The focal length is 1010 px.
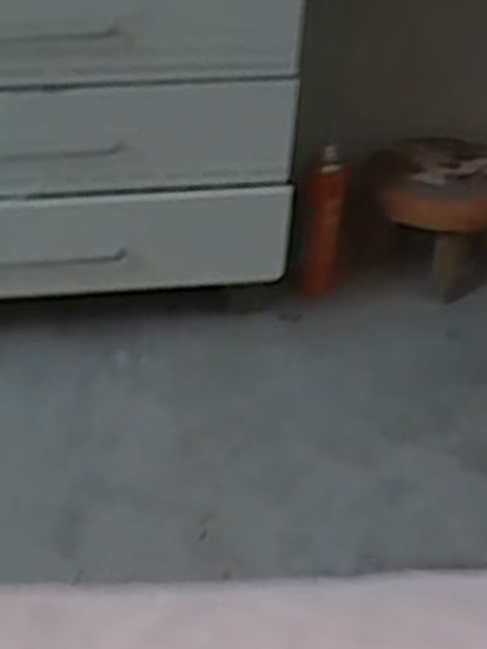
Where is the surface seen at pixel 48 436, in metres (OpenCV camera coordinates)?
(-0.292, 0.168, 1.484)

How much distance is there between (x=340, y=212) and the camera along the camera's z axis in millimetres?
1712

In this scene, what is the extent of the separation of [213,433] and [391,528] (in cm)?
31.1

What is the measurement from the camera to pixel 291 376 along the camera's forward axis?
1640mm

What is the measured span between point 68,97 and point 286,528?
679mm

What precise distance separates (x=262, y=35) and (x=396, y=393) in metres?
0.584

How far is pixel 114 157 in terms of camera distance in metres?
1.486

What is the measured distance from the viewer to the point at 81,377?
5.181 feet

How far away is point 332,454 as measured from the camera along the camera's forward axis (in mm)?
1522

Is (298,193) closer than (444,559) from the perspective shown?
No

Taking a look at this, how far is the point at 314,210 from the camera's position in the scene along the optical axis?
1697 millimetres

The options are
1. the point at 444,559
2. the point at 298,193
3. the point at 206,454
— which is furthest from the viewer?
the point at 298,193

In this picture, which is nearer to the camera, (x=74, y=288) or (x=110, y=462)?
(x=110, y=462)

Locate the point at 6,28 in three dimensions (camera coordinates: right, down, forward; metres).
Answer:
(-0.327, -0.405, 1.418)

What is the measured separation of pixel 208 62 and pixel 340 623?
1027 mm

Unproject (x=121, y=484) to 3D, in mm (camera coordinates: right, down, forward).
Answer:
(-172, 227, 1406)

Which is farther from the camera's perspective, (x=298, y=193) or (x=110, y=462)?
(x=298, y=193)

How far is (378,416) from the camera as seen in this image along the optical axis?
161.0 cm

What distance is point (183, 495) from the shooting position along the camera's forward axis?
1.419 metres

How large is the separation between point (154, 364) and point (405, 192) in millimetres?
499

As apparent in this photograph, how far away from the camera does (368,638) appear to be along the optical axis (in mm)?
586

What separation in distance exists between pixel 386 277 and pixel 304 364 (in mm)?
279

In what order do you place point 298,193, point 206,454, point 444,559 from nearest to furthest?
point 444,559, point 206,454, point 298,193
